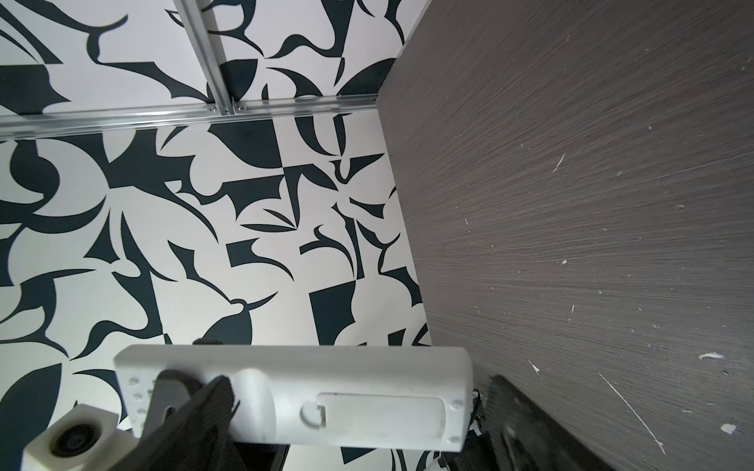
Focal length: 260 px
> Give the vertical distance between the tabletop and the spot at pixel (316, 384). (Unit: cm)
33.5
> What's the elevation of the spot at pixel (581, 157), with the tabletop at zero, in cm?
0.0
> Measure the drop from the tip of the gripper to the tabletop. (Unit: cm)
32.3
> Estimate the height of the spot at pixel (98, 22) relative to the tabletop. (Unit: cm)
53.5
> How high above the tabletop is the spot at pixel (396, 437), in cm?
30.4
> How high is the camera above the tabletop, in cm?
33.9
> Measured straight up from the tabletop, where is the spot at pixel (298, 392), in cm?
34.4
